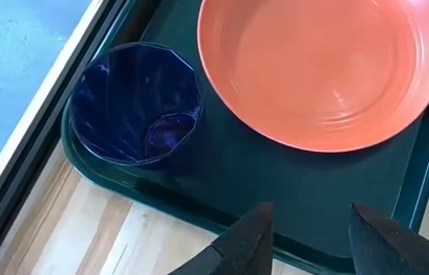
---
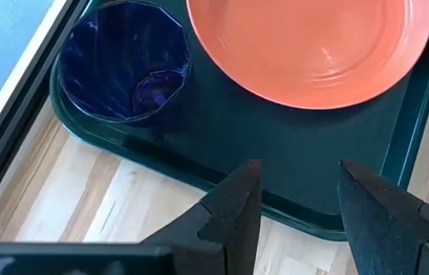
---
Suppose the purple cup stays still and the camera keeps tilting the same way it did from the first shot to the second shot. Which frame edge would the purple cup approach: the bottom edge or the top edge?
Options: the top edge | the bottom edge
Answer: the top edge
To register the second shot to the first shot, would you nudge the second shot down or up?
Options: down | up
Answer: down
